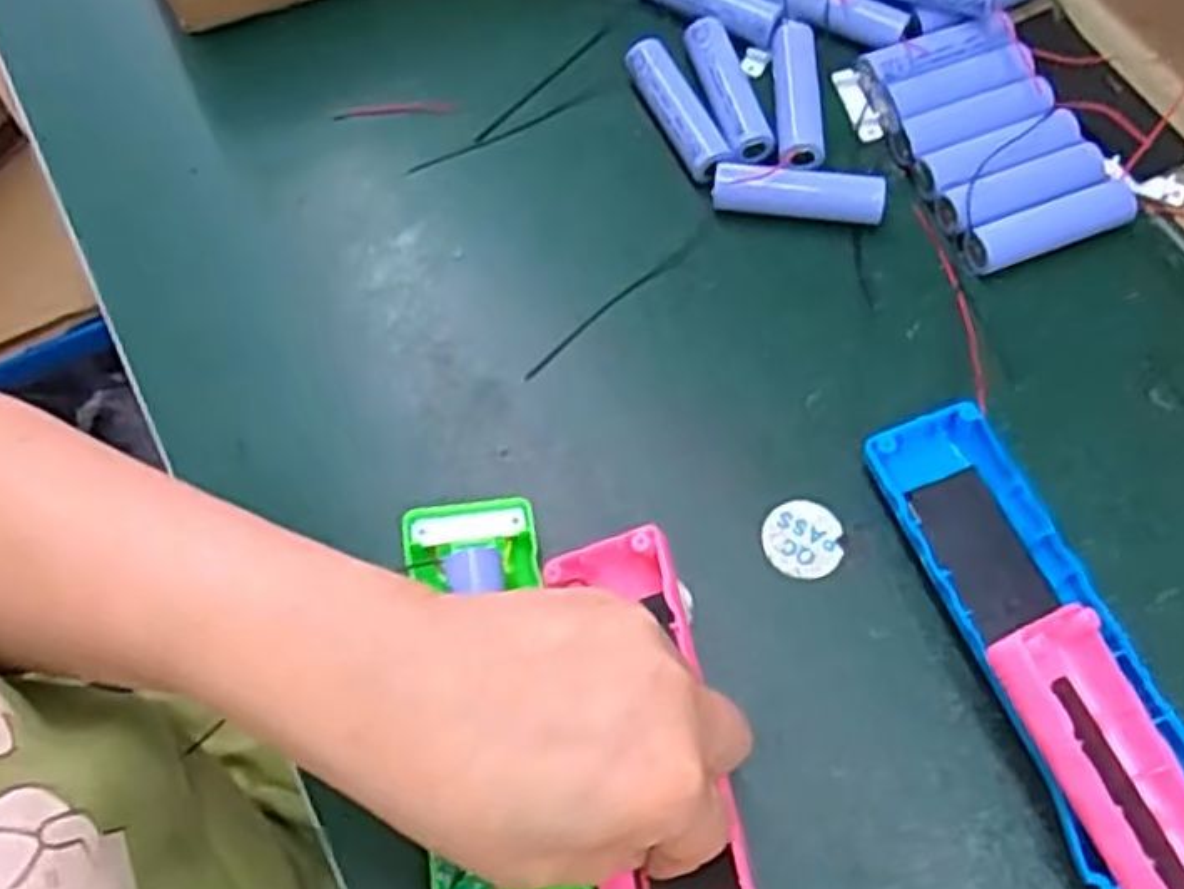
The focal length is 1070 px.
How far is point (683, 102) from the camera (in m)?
0.42
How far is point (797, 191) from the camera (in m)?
0.40
